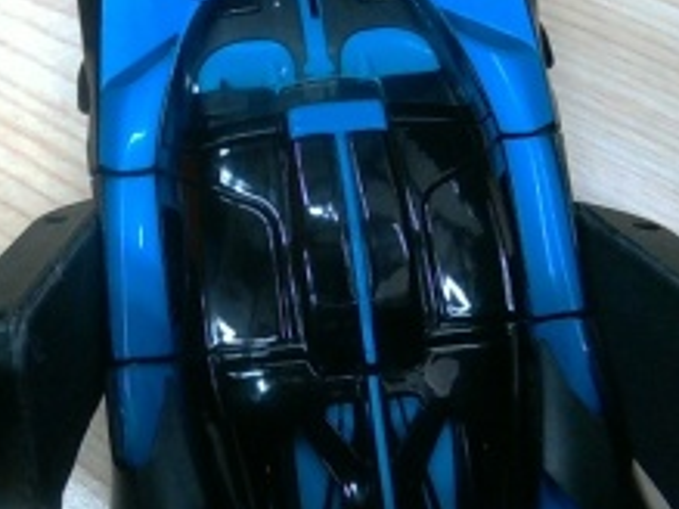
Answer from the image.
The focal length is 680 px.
What is the depth value of the spot at pixel (x=457, y=283)?
8.3 centimetres

Measure how far the spot at pixel (x=48, y=476) and the blue toy car at (x=336, y=200) are from each other.
4.4 centimetres

Between the spot at pixel (x=469, y=116) and the spot at pixel (x=457, y=283), what's the distance?
2.2 centimetres

Tell me the distance from the camera to the blue toy car at (x=336, y=200).
8.1 centimetres

